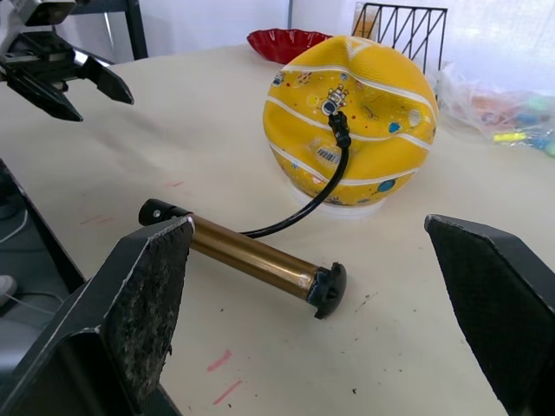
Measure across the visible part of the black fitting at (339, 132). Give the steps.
Physical size ≈ 3.6 cm
Edges: (335, 112), (343, 147)
Apparent size = √((343 - 335)² + (147 - 112)²) = 36 px
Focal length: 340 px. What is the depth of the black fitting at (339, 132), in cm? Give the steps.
Depth = focal length × physical size / apparent size = 340 × 3.6 / 36 = 34.0 cm
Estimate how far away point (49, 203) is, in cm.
37.3
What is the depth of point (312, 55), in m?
0.348
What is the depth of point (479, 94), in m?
0.586
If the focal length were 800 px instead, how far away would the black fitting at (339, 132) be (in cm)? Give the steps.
Depth = focal length × physical size / apparent size = 800 × 3.6 / 36 = 80.0 cm
